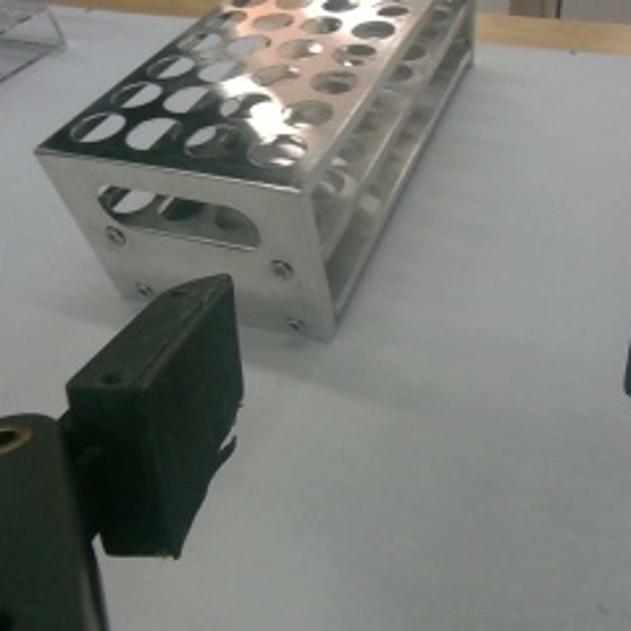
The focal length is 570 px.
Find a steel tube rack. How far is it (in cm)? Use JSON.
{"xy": [269, 159], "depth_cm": 18.4}
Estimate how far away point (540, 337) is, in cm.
22.2
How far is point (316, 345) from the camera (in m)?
0.23
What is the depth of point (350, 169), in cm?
22.8
